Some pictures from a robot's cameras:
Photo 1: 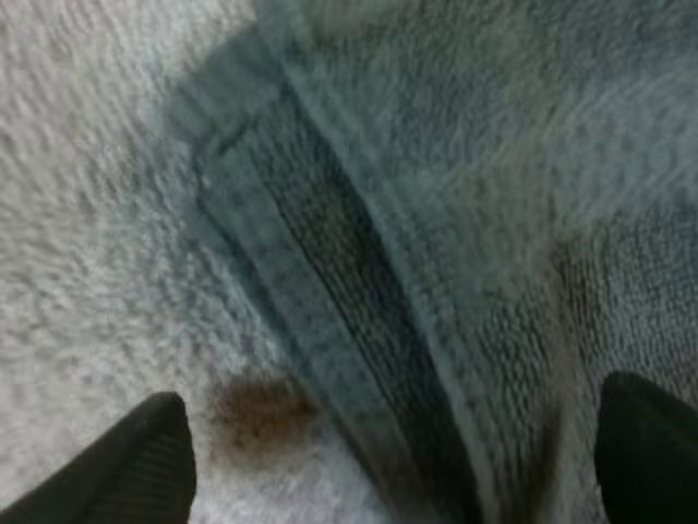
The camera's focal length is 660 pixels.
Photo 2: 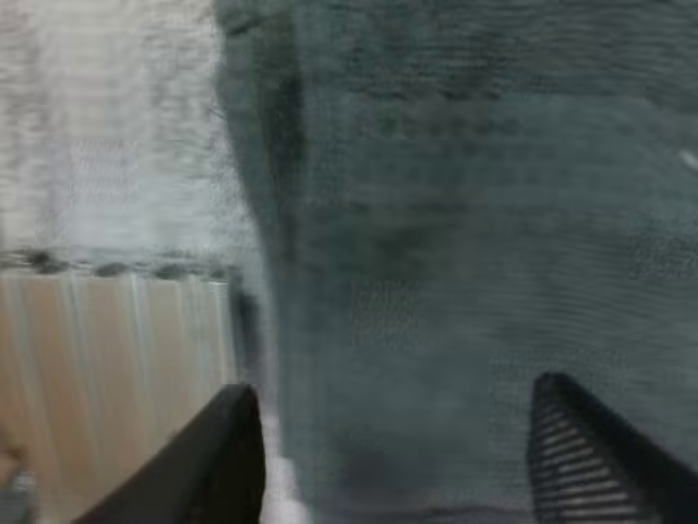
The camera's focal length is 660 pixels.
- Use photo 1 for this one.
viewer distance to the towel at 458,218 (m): 0.13
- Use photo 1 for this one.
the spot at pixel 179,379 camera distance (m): 0.12
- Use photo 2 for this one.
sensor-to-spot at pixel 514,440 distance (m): 0.24
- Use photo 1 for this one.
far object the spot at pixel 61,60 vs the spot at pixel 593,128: spot at pixel 593,128
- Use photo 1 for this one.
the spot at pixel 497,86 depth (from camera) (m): 0.13
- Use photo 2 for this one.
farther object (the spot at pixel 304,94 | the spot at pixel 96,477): spot at pixel 96,477
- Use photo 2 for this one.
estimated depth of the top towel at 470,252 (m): 0.21
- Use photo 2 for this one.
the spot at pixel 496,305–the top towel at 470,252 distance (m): 0.02
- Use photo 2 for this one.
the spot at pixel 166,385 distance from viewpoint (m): 0.24
